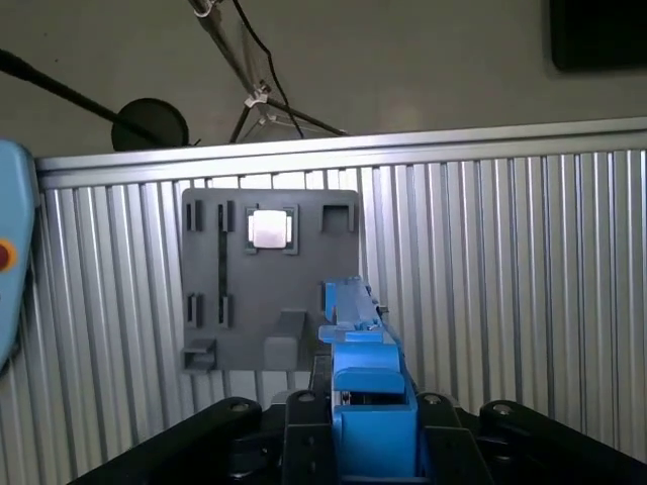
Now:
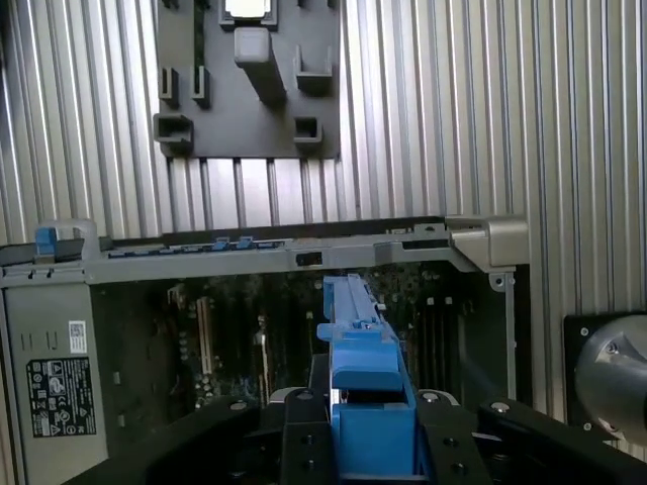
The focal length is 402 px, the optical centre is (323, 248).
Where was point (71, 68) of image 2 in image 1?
[98, 284]
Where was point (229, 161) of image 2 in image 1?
[251, 374]
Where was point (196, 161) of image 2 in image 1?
[219, 373]
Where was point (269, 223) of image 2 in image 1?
hidden
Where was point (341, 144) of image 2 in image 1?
hidden
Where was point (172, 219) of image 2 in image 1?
hidden
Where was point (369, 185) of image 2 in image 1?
hidden
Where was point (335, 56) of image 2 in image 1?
[353, 276]
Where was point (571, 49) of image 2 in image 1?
[582, 266]
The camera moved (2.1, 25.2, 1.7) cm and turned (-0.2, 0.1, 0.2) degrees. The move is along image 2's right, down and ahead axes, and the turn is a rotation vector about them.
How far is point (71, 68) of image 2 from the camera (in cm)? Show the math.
In image 1: (98, 284)
Lens distortion: small
Without the rotation = (98, 284) rotated by (0.2, -0.1, -0.2) degrees = (97, 283)
Shift in y = 283 − 68 = 215 px
Pixels from centre = 283 − 248 = 35 px
Depth = (focal length × move down − pixels from centre × move ahead) ÷ shift = (402 × 25.2 − 35 × 1.7) ÷ 215 = (10130.4 − 59.5) ÷ 215 = 10070.9 ÷ 215 = 46.8 cm
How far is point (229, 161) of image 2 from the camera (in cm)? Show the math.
In image 1: (251, 374)
Lens distortion: small
Without the rotation = (251, 374) rotated by (0.2, -0.1, -0.2) degrees = (251, 373)
Shift in y = 373 − 161 = 212 px
Pixels from centre = 373 − 248 = 125 px
Depth = (focal length × move down − pixels from centre × move ahead) ÷ shift = (402 × 25.2 − 125 × 1.7) ÷ 212 = (10130.4 − 212.5) ÷ 212 = 9917.9 ÷ 212 = 46.8 cm
